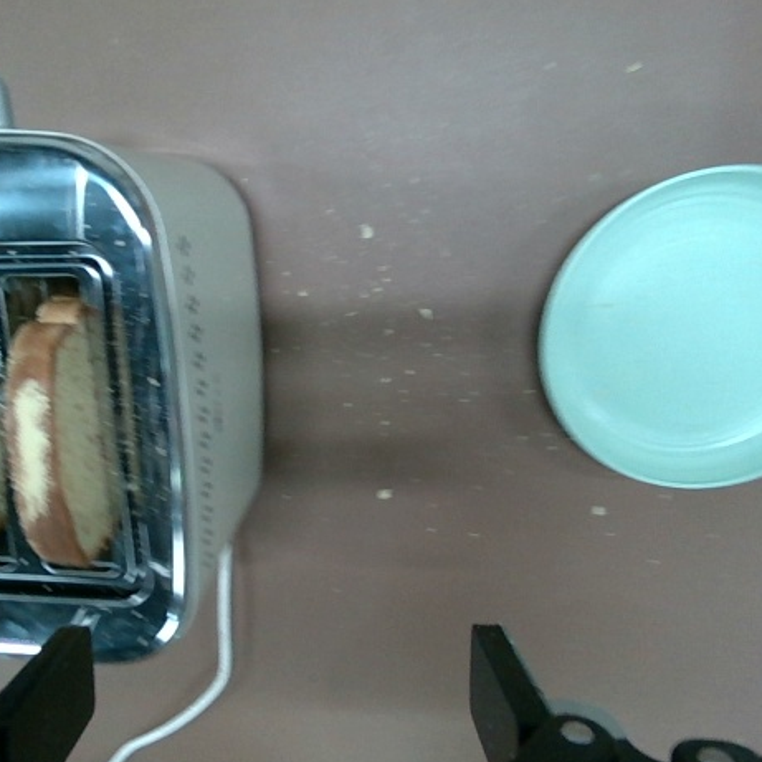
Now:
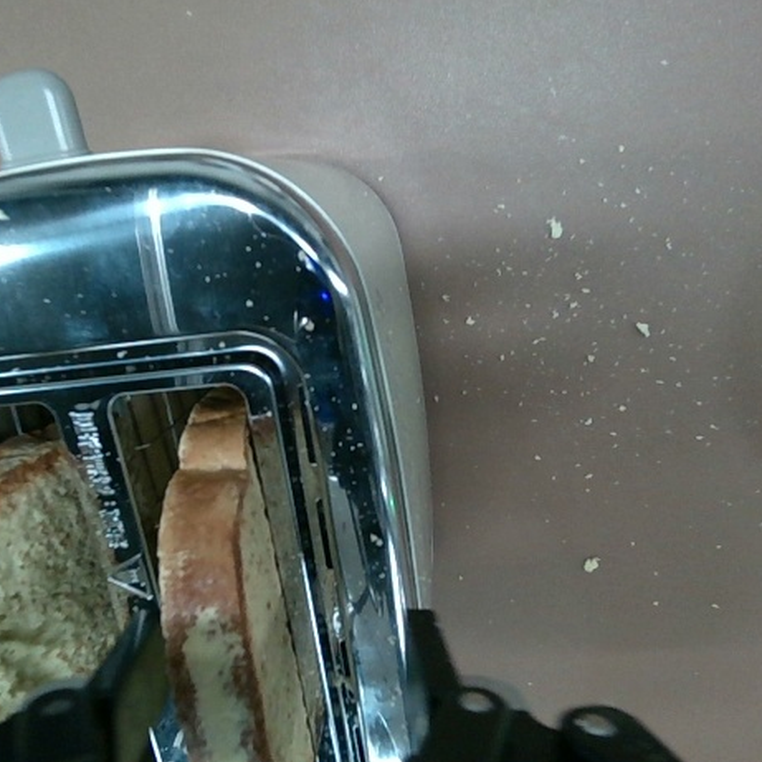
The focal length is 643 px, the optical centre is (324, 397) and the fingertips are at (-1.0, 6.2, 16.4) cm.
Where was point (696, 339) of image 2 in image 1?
[464, 325]
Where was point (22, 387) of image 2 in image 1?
out of view
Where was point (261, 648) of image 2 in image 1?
[66, 419]
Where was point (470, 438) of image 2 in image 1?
[298, 384]
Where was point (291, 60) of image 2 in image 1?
[187, 86]
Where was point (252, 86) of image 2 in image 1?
[157, 101]
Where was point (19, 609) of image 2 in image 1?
out of view
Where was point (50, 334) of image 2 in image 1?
out of view
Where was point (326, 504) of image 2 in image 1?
[129, 361]
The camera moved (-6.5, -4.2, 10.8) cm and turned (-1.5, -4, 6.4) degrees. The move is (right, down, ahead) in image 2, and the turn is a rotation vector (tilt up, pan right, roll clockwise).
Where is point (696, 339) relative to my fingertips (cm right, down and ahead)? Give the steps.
Match in image 1: (464, 325)
Lens distortion: small
With the camera's turn undone = (464, 325) rotated by (1.5, 4, -6.4) degrees = (502, 288)
Shift in x = 502 - 696 = -194 px
Pixels from centre = 502 - 324 = 178 px
Depth = (focal length · move right - pixels from centre · move ahead) / shift = (643 · (-6.5) - 178 · 10.8) / (-194) = (-4179.5 - 1922.4) / (-194) = -6101.9 / (-194) = 31.5 cm
Right of the camera ≈ 18.5 cm
Down from the camera ≈ -2.8 cm
From the fingertips = (right, down, depth) - fingertips = (18.5, -2.8, 31.5) - (-1.0, 6.2, 16.4) = (19.5, -9.0, 15.1) cm
Would the fingertips close on that exact spot? no
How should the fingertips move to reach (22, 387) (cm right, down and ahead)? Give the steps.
Match in image 1: out of view, so can't triangulate
Depth by eye ≈ 16.2 cm
Right of the camera = (x - centre x) · depth / focal length = (22 - 324) · 16.2 / 643 = -7.6 cm
Down from the camera = (y - centre y) · depth / focal length = (387 - 397) · 16.2 / 643 = -0.3 cm
From the fingertips = (right, down, depth) - fingertips = (-7.6, -0.3, 16.2) - (-1.0, 6.2, 16.4) = (-6.6, -6.5, -0.2) cm
Would the fingertips close on that exact spot? no
